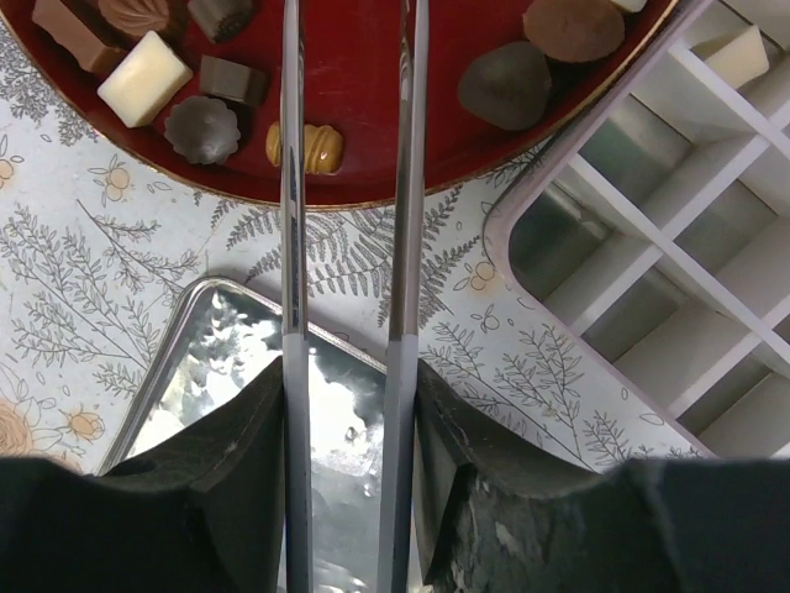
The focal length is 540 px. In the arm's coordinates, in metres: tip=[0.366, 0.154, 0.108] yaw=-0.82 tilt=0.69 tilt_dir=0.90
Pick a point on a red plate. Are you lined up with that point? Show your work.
Red plate: pixel (349, 27)
Where the gripper would land, going straight down: (380, 298)
Gap right in the picture: about -0.013 m
Gap up in the picture: about 0.117 m
Picture right, in the arm's axes = (cos(yaw), sin(yaw)) = (cos(-0.82), sin(-0.82)) = (0.682, -0.731)
Picture up, in the arm's axes = (-sin(yaw), cos(yaw)) = (0.731, 0.682)
Move = gap right * picture right + gap up * picture up = -0.013 * (0.682, -0.731) + 0.117 * (0.731, 0.682) = (0.077, 0.089) m
Target = tip + move = (0.366, 0.154) + (0.077, 0.089) = (0.443, 0.243) m
Length of the move = sqrt(0.077^2 + 0.089^2) = 0.118 m
Lined up (within 0.02 m)? 0.118 >= 0.02, so no
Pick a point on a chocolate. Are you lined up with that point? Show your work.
Chocolate: pixel (575, 27)
Where the gripper would land, going straight down: (380, 298)
Gap right in the picture: about 0.075 m
Gap up in the picture: about 0.108 m
Picture right, in the arm's axes = (cos(yaw), sin(yaw)) = (cos(-0.82), sin(-0.82)) = (0.682, -0.731)
Picture up, in the arm's axes = (-sin(yaw), cos(yaw)) = (0.731, 0.682)
Move = gap right * picture right + gap up * picture up = 0.075 * (0.682, -0.731) + 0.108 * (0.731, 0.682) = (0.130, 0.019) m
Target = tip + move = (0.366, 0.154) + (0.130, 0.019) = (0.496, 0.173) m
Length of the move = sqrt(0.130^2 + 0.019^2) = 0.131 m
Lined up (within 0.02 m)? 0.131 >= 0.02, so no
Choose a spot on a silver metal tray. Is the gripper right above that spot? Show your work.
Silver metal tray: pixel (222, 340)
Where the gripper would land, going straight down: (380, 298)
Gap right in the picture: about -0.077 m
Gap up in the picture: about -0.021 m
Picture right, in the arm's axes = (cos(yaw), sin(yaw)) = (cos(-0.82), sin(-0.82)) = (0.682, -0.731)
Picture up, in the arm's axes = (-sin(yaw), cos(yaw)) = (0.731, 0.682)
Move = gap right * picture right + gap up * picture up = -0.077 * (0.682, -0.731) + (-0.021) * (0.731, 0.682) = (-0.068, 0.042) m
Target = tip + move = (0.366, 0.154) + (-0.068, 0.042) = (0.298, 0.196) m
Length of the move = sqrt((-0.068)^2 + 0.042^2) = 0.080 m
Lined up (within 0.02 m)? 0.080 >= 0.02, so no
